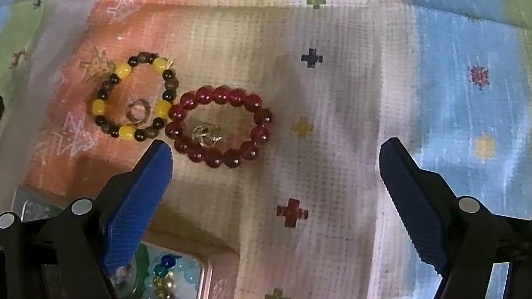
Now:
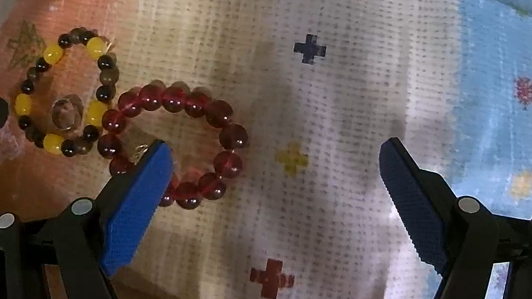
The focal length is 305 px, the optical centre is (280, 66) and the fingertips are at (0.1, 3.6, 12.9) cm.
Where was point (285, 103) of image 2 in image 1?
[297, 93]
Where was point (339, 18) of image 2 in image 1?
[330, 36]
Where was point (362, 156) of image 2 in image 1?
[351, 125]
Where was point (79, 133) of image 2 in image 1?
[149, 124]
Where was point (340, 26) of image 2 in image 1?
[331, 41]
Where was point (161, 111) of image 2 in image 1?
[211, 105]
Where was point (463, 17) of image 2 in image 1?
[420, 26]
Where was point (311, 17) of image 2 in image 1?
[312, 36]
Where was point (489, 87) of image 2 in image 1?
[444, 74]
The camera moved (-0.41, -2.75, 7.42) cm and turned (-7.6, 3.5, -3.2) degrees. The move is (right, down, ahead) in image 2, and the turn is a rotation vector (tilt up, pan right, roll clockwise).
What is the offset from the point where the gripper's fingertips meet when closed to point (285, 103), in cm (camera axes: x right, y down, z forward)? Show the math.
In image 1: (297, 93)
Lens distortion: small
Corrected for the turn = (297, 93) rotated by (7.6, -3.5, 3.2) degrees = (278, 53)
Shift in y = 53 - 103 = -50 px
Pixels from centre = 53 - 66 = -13 px
Depth = (focal length × move down - pixels from centre × move ahead) / shift = (305 × (-2.75) - (-13) × 7.42) / (-50) = (-838.75 - (-96.46)) / (-50) = -742.29 / (-50) = 14.8 cm
Right of the camera = (x - centre x) × depth / focal length = (285 - 280) × 14.8 / 305 = 0.2 cm
Down from the camera = (y - centre y) × depth / focal length = (103 - 66) × 14.8 / 305 = 1.8 cm
Offset = (right, down, depth) - fingertips = (0.2, 1.8, 14.8) - (0.1, 3.6, 12.9) = (0.1, -1.8, 1.9) cm
Between the fingers? no
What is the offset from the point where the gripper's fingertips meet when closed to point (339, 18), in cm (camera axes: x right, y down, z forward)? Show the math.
In image 1: (330, 36)
Lens distortion: small
Corrected for the turn = (330, 36) rotated by (7.6, -3.5, 3.2) degrees = (315, -3)
Shift in x = 315 - 339 = -24 px
Pixels from centre = 315 - 280 = 35 px
Depth = (focal length × move right - pixels from centre × move ahead) / shift = (305 × (-0.41) - 35 × 7.42) / (-24) = (-125.05 - 259.7) / (-24) = -384.75 / (-24) = 16.0 cm
Right of the camera = (x - centre x) × depth / focal length = (339 - 280) × 16.0 / 305 = 3.1 cm
Down from the camera = (y - centre y) × depth / focal length = (18 - 66) × 16.0 / 305 = -2.5 cm
Offset = (right, down, depth) - fingertips = (3.1, -2.5, 16.0) - (0.1, 3.6, 12.9) = (3.0, -6.1, 3.1) cm
Between the fingers? no
